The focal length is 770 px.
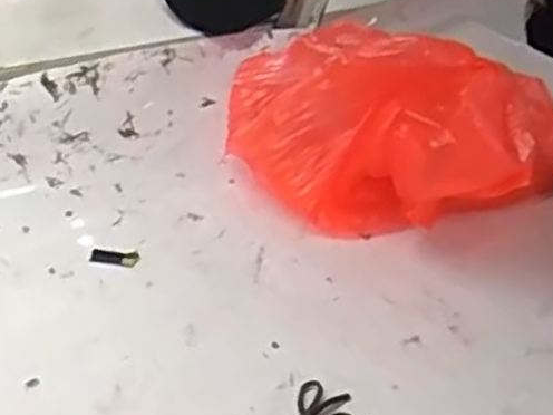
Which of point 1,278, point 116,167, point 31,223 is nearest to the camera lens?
point 1,278

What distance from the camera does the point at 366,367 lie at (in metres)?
0.569

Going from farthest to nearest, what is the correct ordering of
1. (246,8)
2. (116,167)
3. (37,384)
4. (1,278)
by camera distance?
1. (246,8)
2. (116,167)
3. (1,278)
4. (37,384)

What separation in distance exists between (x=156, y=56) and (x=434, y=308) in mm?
377

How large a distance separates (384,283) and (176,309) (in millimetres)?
178

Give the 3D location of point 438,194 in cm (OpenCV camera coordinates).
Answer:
(13.3, -0.9, 65.1)

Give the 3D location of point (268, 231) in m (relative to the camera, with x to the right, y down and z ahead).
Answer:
(-0.008, 0.022, 0.704)

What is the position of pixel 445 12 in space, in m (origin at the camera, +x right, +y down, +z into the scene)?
(0.208, -0.240, 1.006)

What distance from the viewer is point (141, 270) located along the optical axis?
635 mm

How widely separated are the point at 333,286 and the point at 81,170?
0.879ft

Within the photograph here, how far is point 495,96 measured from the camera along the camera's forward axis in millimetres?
642

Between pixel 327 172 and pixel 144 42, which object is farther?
pixel 144 42

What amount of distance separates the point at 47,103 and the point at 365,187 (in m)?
0.309

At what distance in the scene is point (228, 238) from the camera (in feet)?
2.248

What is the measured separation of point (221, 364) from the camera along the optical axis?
22.13 inches

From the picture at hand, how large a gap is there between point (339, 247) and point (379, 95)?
0.134 meters

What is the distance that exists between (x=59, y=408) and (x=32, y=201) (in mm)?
244

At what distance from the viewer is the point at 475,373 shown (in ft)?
1.907

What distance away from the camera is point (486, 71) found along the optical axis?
649 millimetres

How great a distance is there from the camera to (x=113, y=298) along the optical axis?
606mm

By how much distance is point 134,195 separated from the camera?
0.725 m

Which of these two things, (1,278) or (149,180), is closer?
(1,278)
